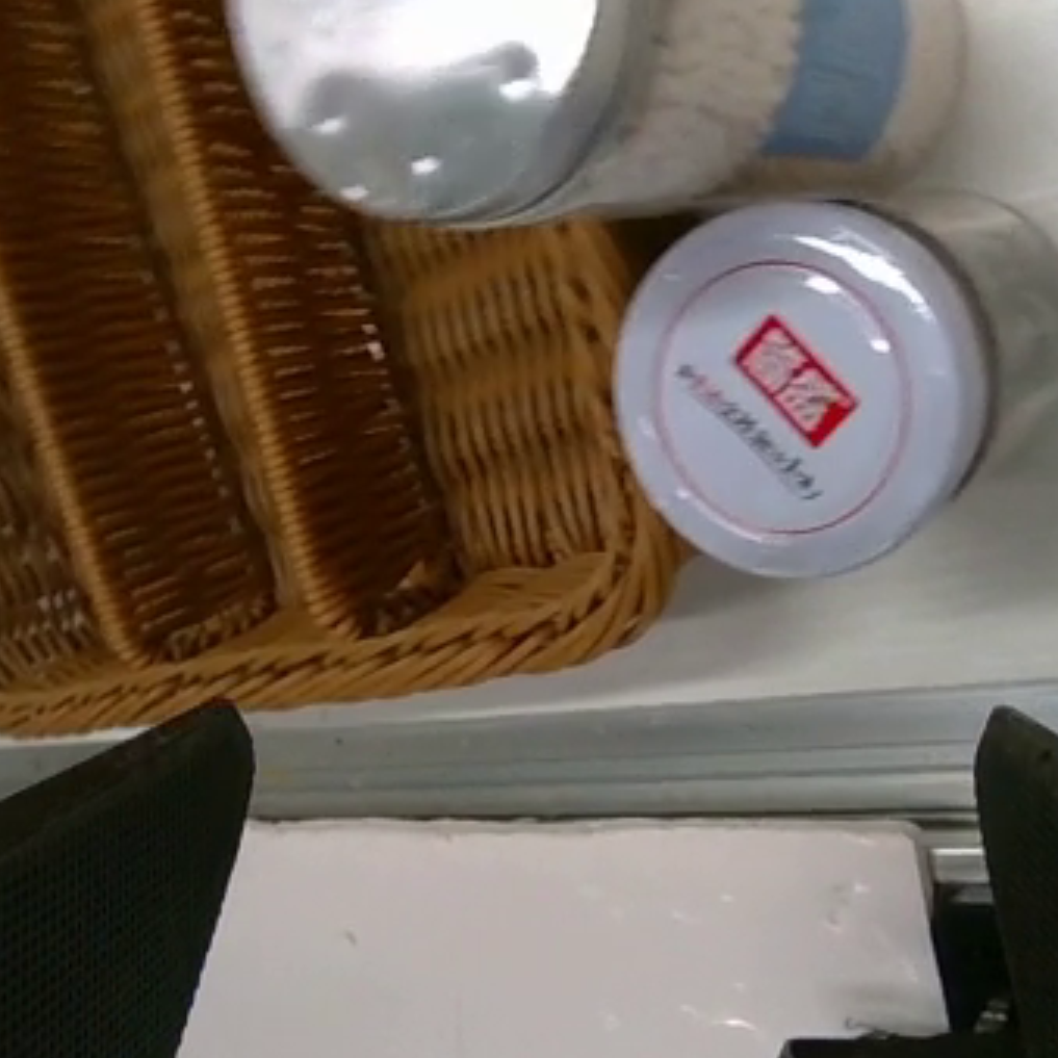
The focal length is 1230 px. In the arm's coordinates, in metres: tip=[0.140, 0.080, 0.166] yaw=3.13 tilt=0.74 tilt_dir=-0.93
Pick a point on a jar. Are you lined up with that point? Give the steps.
Jar: pixel (519, 23)
Spot straight below the gripper: (813, 589)
Gap right in the picture ≈ -0.019 m
Gap up in the picture ≈ 0.081 m
Picture right, in the arm's axes = (cos(yaw), sin(yaw)) = (cos(3.13), sin(3.13)) = (-1.000, 0.012)
Picture up, in the arm's axes = (-sin(yaw), cos(yaw)) = (-0.012, -1.000)
Move = gap right × picture right + gap up × picture up = -0.019 × (-1.000, 0.012) + 0.081 × (-0.012, -1.000) = (0.018, -0.081) m
Goal = tip + move = (0.140, 0.080) + (0.018, -0.081) = (0.158, -0.001) m
Length of the move = √(0.018² + (-0.081)²) = 0.083 m
Lined up (within 0.02 m)? 0.083 ≥ 0.02, so no
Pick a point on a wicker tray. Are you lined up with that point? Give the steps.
Wicker tray: pixel (60, 610)
Spot straight below the gripper: (813, 589)
Gap right in the picture ≈ -0.310 m
Gap up in the picture ≈ -0.079 m
Picture right, in the arm's axes = (cos(yaw), sin(yaw)) = (cos(3.13), sin(3.13)) = (-1.000, 0.012)
Picture up, in the arm's axes = (-sin(yaw), cos(yaw)) = (-0.012, -1.000)
Move = gap right × picture right + gap up × picture up = -0.310 × (-1.000, 0.012) + (-0.079) × (-0.012, -1.000) = (0.311, 0.075) m
Goal = tip + move = (0.140, 0.080) + (0.311, 0.075) = (0.451, 0.155) m
Length of the move = √(0.311² + 0.075²) = 0.320 m
Lined up (within 0.02 m)? 0.320 ≥ 0.02, so no
